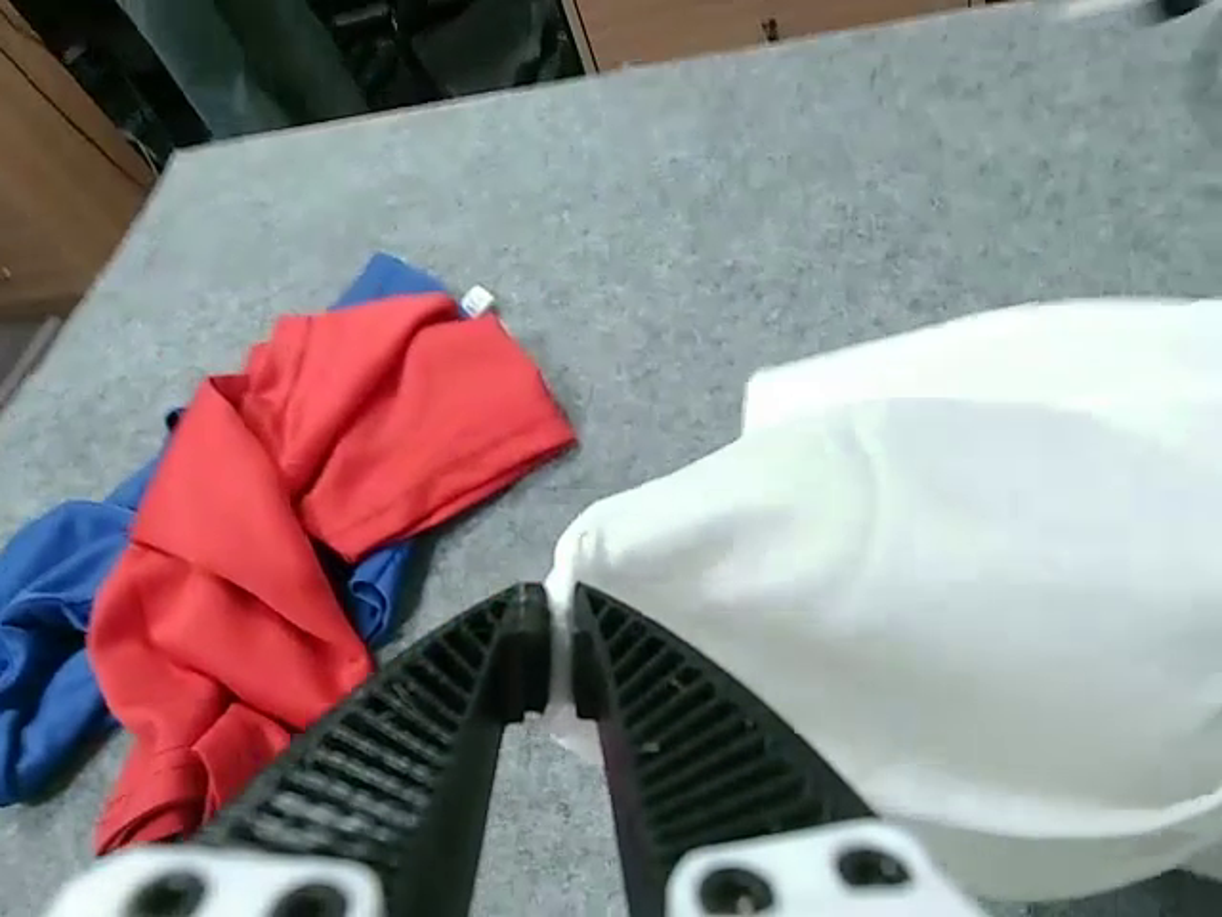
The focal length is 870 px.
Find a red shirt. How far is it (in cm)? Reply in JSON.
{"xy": [327, 440], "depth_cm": 33.6}
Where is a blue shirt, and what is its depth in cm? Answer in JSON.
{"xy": [39, 669], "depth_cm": 34.4}
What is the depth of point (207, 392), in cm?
33.8
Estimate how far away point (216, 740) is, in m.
0.278
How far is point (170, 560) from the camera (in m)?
0.317
